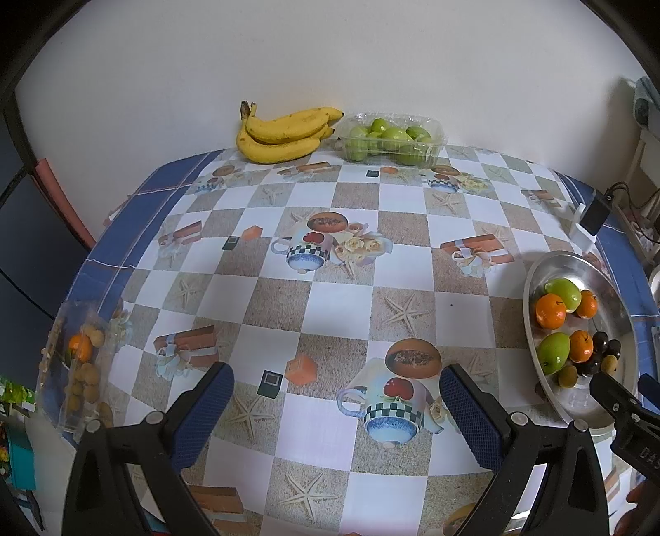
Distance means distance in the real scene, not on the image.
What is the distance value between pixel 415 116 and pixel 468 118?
4.54 inches

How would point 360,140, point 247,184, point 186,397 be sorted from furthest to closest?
1. point 247,184
2. point 360,140
3. point 186,397

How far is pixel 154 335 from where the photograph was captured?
0.845 feet

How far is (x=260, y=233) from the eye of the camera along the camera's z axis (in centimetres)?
32.7

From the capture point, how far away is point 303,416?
201 mm

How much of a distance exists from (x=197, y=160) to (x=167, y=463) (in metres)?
0.676

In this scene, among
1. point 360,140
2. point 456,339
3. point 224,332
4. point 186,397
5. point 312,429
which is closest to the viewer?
point 186,397

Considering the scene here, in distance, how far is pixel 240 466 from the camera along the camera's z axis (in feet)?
0.579

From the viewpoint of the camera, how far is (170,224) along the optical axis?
1.226 ft

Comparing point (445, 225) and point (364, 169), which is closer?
point (445, 225)

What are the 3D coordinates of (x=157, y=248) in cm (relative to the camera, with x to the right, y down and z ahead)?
(-29.6, -7.0, 34.4)

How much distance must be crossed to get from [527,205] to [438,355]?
0.322 m

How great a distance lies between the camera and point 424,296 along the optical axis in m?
0.254

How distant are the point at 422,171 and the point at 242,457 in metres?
0.462

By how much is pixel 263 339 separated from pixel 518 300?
28.7cm

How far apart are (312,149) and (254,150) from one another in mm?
113

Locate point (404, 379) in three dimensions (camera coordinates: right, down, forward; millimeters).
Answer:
(62, 79, 211)

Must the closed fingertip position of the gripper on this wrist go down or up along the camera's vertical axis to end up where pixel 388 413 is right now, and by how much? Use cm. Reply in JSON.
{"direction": "down", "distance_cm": 7.0}

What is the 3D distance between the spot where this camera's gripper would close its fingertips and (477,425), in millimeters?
80

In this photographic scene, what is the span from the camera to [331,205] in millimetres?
342

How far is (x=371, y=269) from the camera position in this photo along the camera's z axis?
278 millimetres

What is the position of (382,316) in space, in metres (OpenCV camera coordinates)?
(0.048, 0.026, 0.247)

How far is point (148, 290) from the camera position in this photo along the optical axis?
0.977 feet

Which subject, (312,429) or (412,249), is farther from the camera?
(412,249)

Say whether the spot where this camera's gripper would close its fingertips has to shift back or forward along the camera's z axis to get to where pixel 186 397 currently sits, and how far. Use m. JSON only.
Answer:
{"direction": "back", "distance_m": 0.058}

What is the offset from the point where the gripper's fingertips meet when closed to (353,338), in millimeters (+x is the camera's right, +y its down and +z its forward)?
(18, 11, 107)
